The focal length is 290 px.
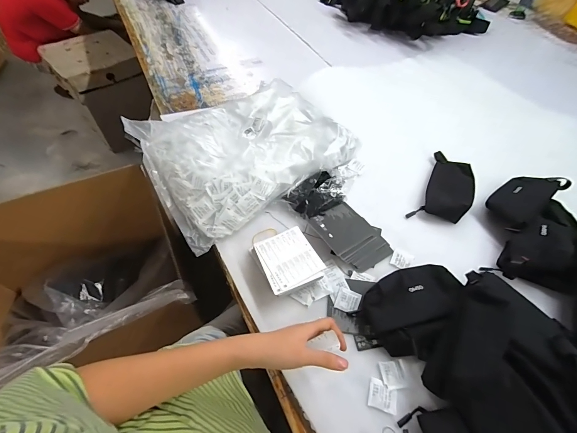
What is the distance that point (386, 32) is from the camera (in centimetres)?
122.8

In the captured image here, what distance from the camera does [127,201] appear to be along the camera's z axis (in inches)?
36.57

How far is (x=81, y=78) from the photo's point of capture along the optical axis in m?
1.466

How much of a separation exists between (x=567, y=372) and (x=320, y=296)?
0.373 meters

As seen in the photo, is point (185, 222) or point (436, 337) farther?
point (185, 222)

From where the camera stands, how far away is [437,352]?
17.20 inches

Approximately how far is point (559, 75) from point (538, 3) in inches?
54.26

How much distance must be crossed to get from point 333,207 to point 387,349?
0.925 feet

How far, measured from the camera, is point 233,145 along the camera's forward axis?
25.14 inches

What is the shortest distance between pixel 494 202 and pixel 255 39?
3.337ft

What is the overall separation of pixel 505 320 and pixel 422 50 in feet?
3.632

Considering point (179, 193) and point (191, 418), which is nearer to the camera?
point (191, 418)

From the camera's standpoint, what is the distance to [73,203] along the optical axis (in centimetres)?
87.3

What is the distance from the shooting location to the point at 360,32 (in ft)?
4.005

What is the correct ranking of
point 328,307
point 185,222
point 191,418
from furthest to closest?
point 185,222 > point 328,307 > point 191,418

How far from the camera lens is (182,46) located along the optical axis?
1.074m

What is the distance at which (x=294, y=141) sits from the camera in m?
0.653

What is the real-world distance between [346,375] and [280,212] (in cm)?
32.8

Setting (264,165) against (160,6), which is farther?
(160,6)

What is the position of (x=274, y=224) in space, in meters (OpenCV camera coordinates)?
(-0.030, 0.017, 0.614)

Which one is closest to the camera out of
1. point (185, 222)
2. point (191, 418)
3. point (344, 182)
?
point (191, 418)

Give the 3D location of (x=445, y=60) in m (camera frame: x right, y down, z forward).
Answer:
(0.599, -0.593, 1.105)

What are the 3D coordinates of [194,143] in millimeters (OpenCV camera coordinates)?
(-201, -156, 624)
